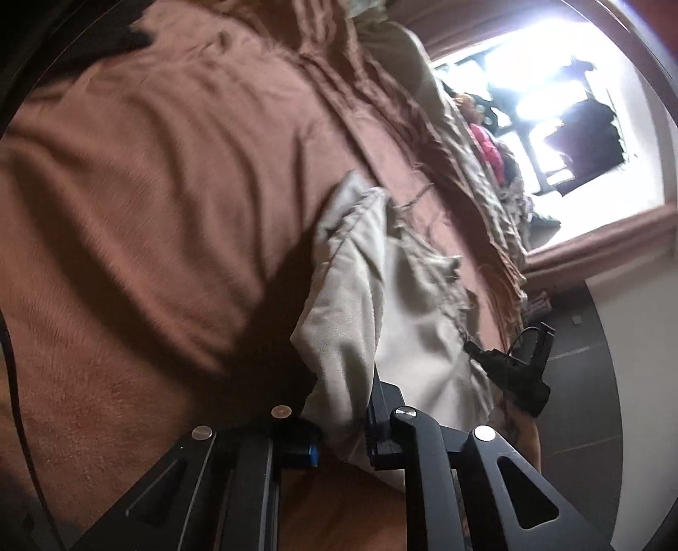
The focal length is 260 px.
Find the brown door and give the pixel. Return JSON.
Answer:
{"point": null}
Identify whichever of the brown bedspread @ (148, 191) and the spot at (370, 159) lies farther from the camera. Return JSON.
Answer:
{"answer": "spot at (370, 159)"}
